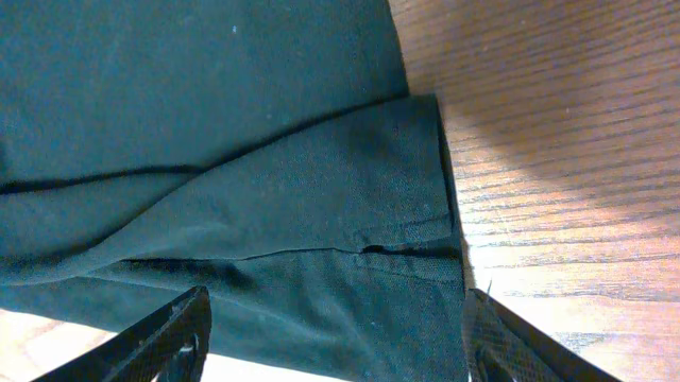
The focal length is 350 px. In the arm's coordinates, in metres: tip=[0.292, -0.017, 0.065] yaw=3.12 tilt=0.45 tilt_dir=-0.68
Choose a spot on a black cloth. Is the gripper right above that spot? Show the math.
Black cloth: pixel (183, 187)
Spot straight below the gripper: (394, 237)
Gap right in the picture ≈ -0.126 m
Gap up in the picture ≈ 0.018 m
Picture right, in the arm's axes = (cos(yaw), sin(yaw)) = (cos(3.12), sin(3.12)) = (-1.000, 0.022)
Picture up, in the arm's axes = (-sin(yaw), cos(yaw)) = (-0.022, -1.000)
Move = gap right × picture right + gap up × picture up = -0.126 × (-1.000, 0.022) + 0.018 × (-0.022, -1.000) = (0.126, -0.021) m
Goal = tip + move = (0.292, -0.017) + (0.126, -0.021) = (0.418, -0.038) m
Distance to move = √(0.126² + (-0.021)²) = 0.128 m
Lined up (within 0.02 m)? 0.128 ≥ 0.02, so no
